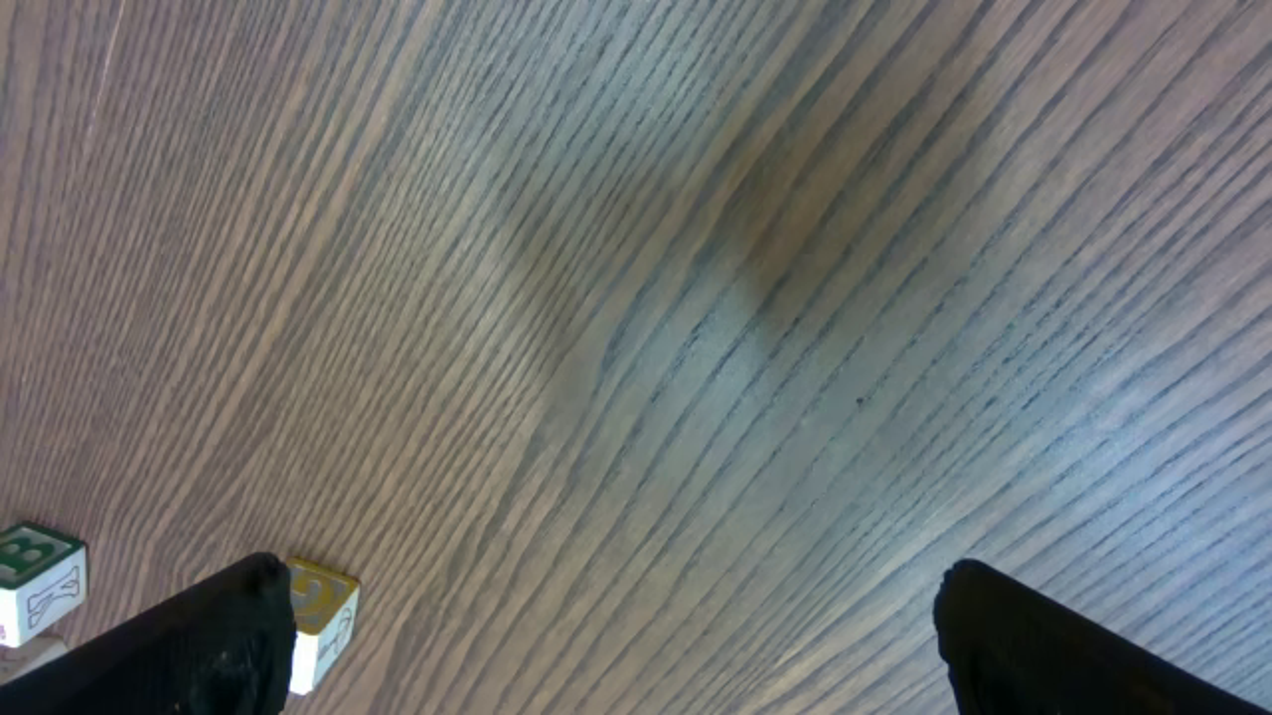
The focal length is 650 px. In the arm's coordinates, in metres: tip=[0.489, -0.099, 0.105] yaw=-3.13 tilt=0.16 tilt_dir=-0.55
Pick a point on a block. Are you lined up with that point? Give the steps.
Block: pixel (42, 555)
Spot straight below the gripper: (679, 349)
Offset right in the image ~ -0.252 m
Offset up in the image ~ -0.100 m
Image right, in the arm's axes = (cos(yaw), sin(yaw)) = (cos(-3.13), sin(-3.13)) = (-1.000, -0.012)
Image up, in the arm's axes = (-sin(yaw), cos(yaw)) = (0.012, -1.000)
Move = offset right * image right + offset up * image up = -0.252 * (-1.000, -0.012) + (-0.100) * (0.012, -1.000) = (0.251, 0.103) m
Target = tip + move = (0.489, -0.099) + (0.251, 0.103) = (0.740, 0.004) m
Distance to move = sqrt(0.251**2 + 0.103**2) = 0.271 m
Lined up (within 0.02 m)? 0.271 >= 0.02, so no
